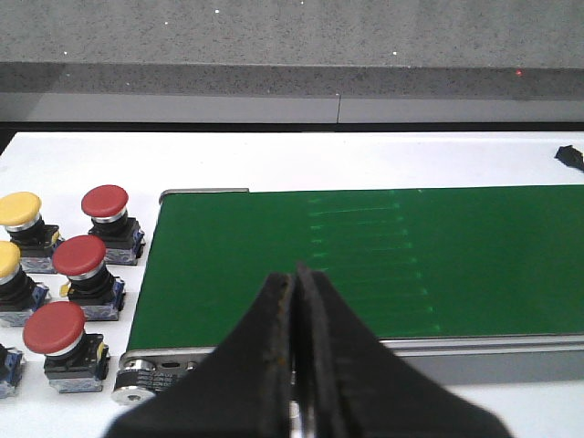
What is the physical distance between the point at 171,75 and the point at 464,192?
35.3 centimetres

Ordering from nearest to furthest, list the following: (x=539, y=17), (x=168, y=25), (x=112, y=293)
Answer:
1. (x=112, y=293)
2. (x=168, y=25)
3. (x=539, y=17)

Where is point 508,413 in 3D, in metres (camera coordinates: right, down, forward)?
(0.160, 0.159, 0.334)

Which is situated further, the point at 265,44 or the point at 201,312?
the point at 265,44

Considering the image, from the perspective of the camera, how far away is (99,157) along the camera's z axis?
54.4 cm

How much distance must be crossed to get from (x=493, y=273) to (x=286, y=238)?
0.161 meters

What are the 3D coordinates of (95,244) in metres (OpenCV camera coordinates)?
(-0.155, 0.035, 0.353)

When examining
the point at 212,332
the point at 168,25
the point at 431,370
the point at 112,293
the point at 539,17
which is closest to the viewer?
the point at 212,332

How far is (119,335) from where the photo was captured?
0.381 meters

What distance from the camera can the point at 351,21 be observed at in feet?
2.011

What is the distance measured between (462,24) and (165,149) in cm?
42.9

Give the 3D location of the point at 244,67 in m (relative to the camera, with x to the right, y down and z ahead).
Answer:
(-0.057, -0.152, 0.522)

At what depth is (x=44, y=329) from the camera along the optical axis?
29.9 cm

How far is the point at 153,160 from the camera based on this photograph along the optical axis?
543 millimetres

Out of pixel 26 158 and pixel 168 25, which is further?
pixel 168 25

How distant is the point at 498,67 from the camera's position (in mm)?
524

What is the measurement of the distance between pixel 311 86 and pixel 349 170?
0.368 feet

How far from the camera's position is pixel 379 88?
1.793 feet

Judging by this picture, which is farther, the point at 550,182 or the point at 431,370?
the point at 550,182

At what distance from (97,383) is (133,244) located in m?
0.126

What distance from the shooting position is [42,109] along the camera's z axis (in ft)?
1.863

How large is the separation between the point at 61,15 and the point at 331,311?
2.184 feet

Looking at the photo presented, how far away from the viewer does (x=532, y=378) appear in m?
0.347
